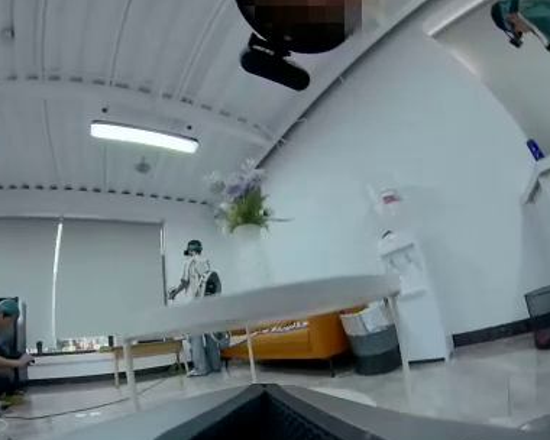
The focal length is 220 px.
[request] Does the spot at pixel <61, 233> lie beyond 1 m of the camera?
[reply] yes
[request] Can you measure the white table at <262, 297> to the spot at pixel <381, 340> in m? A rough figure will do. Leave out the unit.
[reply] 1.3
[request] From the camera's viewpoint, is the white table at <262, 297> closer in than the spot at pixel <138, 216>?
[reply] yes
[request] How far off is the spot at pixel <307, 375> from the spot at pixel <365, 170> in m? A rough figure will do. Leave out the unit.
[reply] 1.8
[request] What distance is the spot at pixel <116, 110> from the camera at in m? A rough figure will do. Leave out the unit.
[reply] 2.0
[request] Can you tell how far the spot at pixel <307, 375> is from the camera in m? A rough figure will do. Leave out the unit.
[reply] 1.3
[request] How far does the camera sit from the spot at pixel <381, 340> in m? A rough figure will do. Leave out the unit.
[reply] 1.1
